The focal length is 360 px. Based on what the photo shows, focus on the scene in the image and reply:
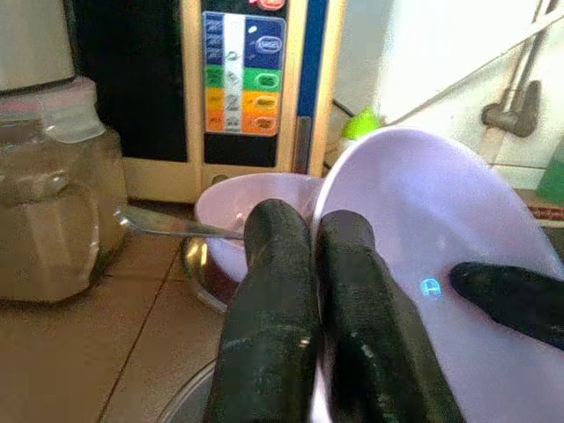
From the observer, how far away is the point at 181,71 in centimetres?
30.7

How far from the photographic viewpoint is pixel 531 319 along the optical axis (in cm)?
16.3

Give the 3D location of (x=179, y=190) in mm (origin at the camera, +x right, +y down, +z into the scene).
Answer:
(-105, -19, 358)

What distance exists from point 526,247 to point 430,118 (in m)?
0.358

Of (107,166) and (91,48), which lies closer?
(107,166)

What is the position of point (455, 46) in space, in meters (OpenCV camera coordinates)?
(0.221, -0.212, 0.458)

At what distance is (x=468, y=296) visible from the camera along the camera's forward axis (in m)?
0.187

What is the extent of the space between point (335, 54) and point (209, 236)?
7.74 inches

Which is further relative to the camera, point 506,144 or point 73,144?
point 506,144

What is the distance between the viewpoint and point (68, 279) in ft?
0.802

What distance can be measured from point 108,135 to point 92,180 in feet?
0.121

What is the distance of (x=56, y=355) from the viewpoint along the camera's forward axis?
0.223 m

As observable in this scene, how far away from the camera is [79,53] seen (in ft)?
0.993

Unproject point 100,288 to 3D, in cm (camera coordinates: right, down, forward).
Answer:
(-14.3, 6.1, 27.6)

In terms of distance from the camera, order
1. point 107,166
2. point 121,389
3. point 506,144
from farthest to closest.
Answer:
point 506,144 → point 107,166 → point 121,389

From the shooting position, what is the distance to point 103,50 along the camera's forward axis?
301 mm

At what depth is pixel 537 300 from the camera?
16.3 centimetres

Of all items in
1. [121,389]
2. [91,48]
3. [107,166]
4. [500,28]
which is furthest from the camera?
[500,28]

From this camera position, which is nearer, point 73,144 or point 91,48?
point 73,144

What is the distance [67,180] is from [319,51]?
0.219 metres

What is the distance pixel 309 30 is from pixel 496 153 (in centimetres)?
38.0

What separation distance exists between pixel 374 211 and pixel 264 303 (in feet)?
0.414

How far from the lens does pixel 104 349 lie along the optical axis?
23.0 centimetres
